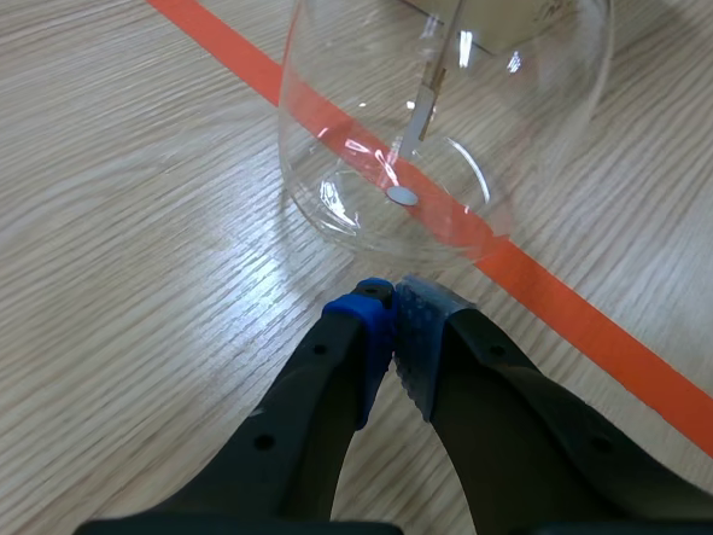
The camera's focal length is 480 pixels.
<question>Which of the two, point (146, 412) or point (646, 80), is further from the camera? Tell me briefly.</question>
<answer>Depth comparison of point (146, 412) and point (646, 80): the farther is point (646, 80).</answer>
<question>Please give distance of point (461, 410) from point (646, 80). Tell me briefly.</question>
<answer>The distance from point (461, 410) to point (646, 80) is 0.250 m.</answer>
<question>From where the camera stands, is point (658, 18) or point (461, 410) closer? Tell me briefly.</question>
<answer>Comparing point (658, 18) with point (461, 410), the nearer to the camera is point (461, 410).</answer>
<question>Guess how far point (101, 80) is from the lens. Tell me briefly.</question>
<answer>Point (101, 80) appears at a camera distance of 0.198 m.</answer>
<question>quick q: point (646, 201) farther from cam than point (175, 263)? Return a boolean.</question>
<answer>true</answer>
